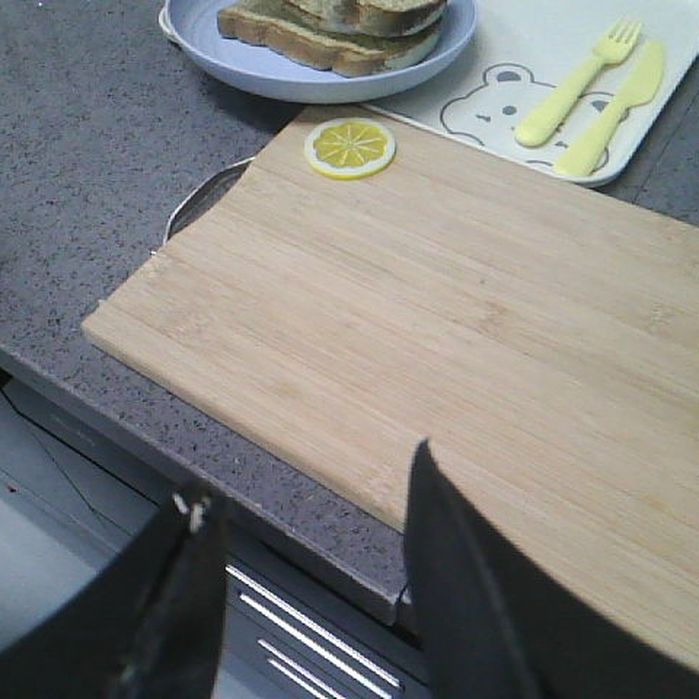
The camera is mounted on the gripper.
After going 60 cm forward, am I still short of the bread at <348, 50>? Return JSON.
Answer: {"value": false}
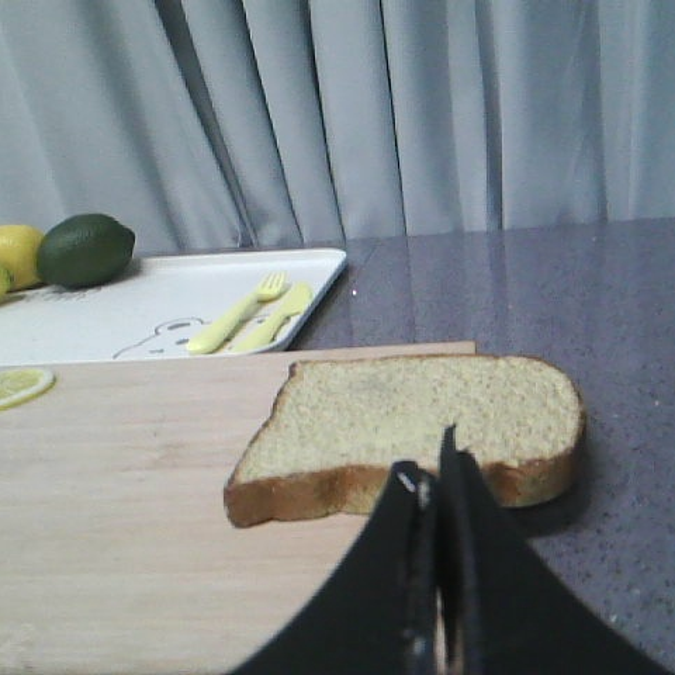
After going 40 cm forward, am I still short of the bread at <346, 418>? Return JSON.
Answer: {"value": false}
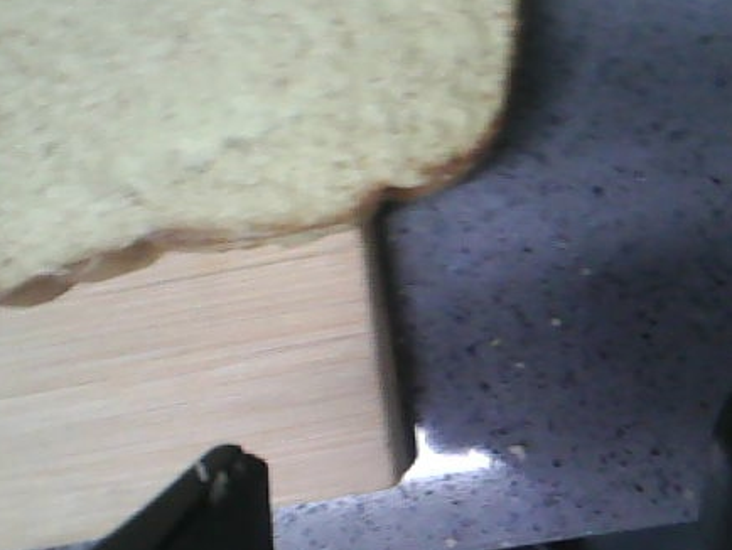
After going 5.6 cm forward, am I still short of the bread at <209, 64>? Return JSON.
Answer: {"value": true}
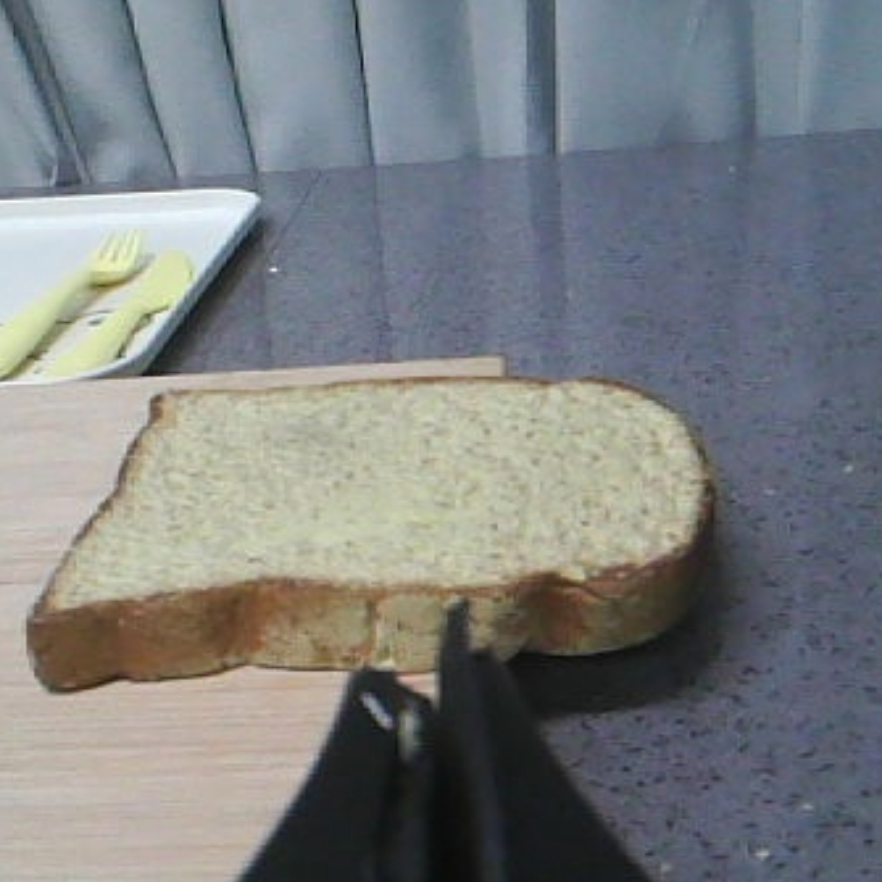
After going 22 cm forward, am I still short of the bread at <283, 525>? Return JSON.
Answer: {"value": false}
